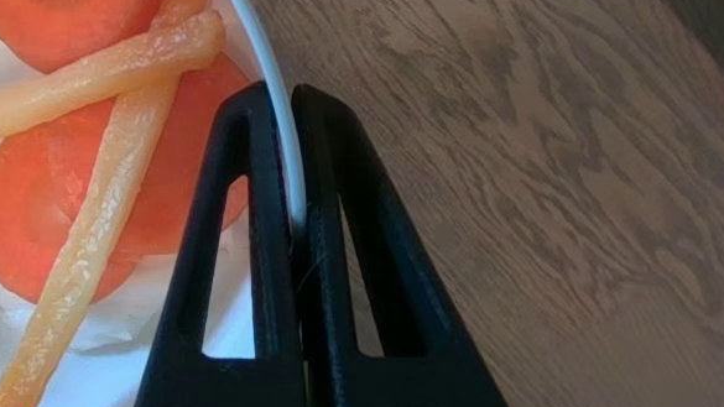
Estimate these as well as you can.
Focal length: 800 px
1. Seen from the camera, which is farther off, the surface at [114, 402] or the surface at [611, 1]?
The surface at [611, 1].
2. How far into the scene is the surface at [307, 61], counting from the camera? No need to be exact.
~72 cm.
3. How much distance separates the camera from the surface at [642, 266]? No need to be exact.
~82 cm.
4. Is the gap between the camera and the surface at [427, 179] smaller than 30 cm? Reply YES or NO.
NO.
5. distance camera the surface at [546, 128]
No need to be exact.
~76 cm.
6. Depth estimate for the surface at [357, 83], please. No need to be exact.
~73 cm.
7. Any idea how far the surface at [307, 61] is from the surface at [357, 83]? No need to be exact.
~5 cm.
